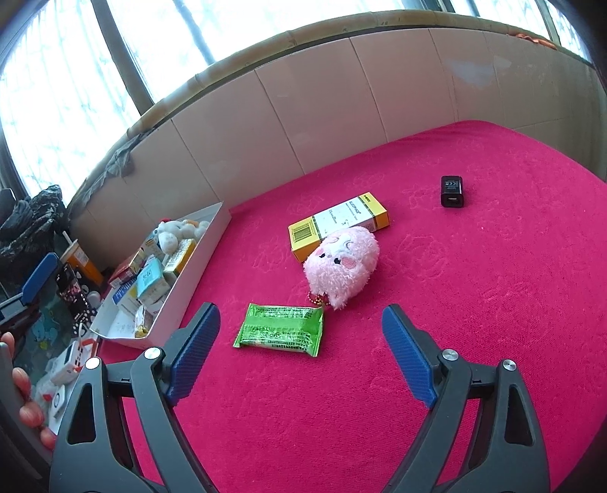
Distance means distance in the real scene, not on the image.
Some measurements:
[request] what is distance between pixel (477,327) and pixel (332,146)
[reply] Roughly 42.0 cm in a straight line.
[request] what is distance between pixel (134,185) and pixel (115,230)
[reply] Roughly 17.5 cm in a straight line.
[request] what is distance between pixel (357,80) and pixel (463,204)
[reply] Roughly 32.2 cm in a straight line.
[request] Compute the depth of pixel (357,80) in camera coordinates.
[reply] Around 36.4 cm.
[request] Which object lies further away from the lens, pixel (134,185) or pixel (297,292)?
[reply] Pixel (134,185) is deeper.
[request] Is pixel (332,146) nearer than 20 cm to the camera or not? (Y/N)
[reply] N.
